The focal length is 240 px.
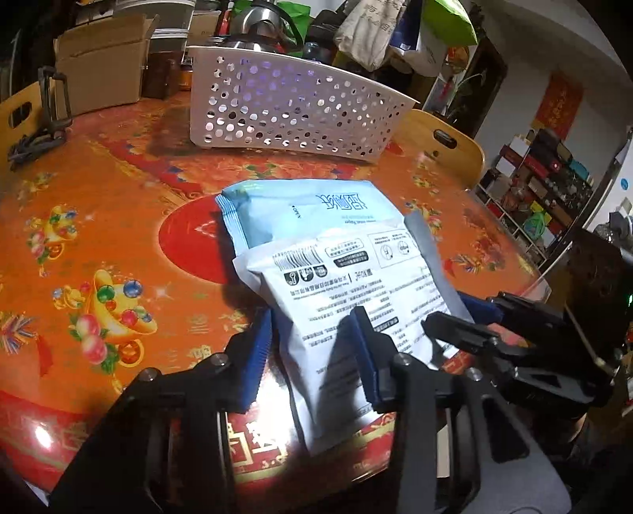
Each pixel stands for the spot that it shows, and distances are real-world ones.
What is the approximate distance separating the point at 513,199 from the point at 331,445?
2.955m

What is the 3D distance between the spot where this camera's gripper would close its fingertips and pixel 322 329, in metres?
0.018

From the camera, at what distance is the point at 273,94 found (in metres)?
0.215

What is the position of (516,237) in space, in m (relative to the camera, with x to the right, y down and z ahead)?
(2.272, -0.140, 1.972)

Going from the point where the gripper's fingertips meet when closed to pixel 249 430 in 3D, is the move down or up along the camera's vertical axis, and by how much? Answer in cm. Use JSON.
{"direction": "down", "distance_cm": 5.3}

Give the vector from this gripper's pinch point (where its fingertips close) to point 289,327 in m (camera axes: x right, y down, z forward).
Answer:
(-0.009, 0.002, -0.018)

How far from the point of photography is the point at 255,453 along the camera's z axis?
0.084 meters

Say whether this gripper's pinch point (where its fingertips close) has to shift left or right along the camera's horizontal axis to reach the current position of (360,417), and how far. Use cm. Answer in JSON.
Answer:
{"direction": "right", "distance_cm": 2.5}

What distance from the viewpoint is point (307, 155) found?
30.6 centimetres

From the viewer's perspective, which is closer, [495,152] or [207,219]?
[207,219]

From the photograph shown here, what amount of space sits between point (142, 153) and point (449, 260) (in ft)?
1.219

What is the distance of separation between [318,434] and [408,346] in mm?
72

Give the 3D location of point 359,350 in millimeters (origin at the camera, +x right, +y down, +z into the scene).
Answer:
(20, 41, 92)

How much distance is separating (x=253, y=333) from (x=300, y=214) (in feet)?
0.293

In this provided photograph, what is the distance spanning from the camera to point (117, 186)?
17.5 cm

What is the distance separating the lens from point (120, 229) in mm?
146

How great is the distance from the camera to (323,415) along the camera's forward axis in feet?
0.316

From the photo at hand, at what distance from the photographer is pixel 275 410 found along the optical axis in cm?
10.4

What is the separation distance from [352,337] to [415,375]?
4.6 cm

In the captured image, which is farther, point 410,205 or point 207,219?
point 410,205

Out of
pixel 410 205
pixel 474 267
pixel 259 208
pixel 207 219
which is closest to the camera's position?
pixel 259 208

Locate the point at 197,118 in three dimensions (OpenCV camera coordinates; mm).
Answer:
(-120, -142, 214)

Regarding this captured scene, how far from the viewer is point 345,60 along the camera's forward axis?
95.4 cm

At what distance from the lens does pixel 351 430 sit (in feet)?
0.311

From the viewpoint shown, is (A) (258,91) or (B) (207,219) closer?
(B) (207,219)

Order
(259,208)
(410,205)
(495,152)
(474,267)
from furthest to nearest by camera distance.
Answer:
(495,152)
(410,205)
(474,267)
(259,208)

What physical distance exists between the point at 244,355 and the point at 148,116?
1.372 ft
